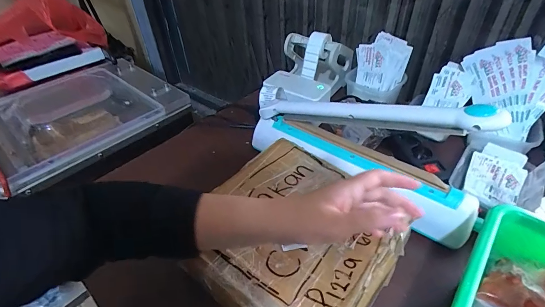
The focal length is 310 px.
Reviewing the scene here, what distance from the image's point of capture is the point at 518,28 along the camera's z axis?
2.075 feet

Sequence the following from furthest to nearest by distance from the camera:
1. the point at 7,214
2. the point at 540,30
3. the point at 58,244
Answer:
the point at 540,30 > the point at 58,244 > the point at 7,214

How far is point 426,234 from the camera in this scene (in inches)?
18.66

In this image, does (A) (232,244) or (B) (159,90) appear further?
(B) (159,90)

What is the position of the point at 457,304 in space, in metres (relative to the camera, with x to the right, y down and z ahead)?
(0.183, 0.149, 0.303)

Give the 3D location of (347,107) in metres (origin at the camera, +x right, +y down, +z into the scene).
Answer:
(0.118, -0.073, 0.484)

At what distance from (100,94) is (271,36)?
594mm

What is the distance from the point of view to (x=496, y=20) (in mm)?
643

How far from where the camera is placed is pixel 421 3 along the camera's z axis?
73.7 centimetres

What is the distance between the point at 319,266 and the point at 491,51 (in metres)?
0.567

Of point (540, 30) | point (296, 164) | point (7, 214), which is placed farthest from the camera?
point (540, 30)

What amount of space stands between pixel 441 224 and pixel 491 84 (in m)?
0.359

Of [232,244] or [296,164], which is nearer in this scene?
[232,244]

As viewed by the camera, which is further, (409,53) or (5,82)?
(5,82)

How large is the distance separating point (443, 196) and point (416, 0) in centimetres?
52.0

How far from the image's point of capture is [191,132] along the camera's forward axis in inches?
28.49

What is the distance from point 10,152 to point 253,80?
98.2cm

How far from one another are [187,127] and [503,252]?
0.631 m

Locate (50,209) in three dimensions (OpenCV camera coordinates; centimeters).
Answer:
(-21.2, 5.3, 29.3)

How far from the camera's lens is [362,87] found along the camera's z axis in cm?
72.6

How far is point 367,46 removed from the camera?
0.695 meters

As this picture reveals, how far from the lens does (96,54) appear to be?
971mm

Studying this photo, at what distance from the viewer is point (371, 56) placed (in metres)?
0.696
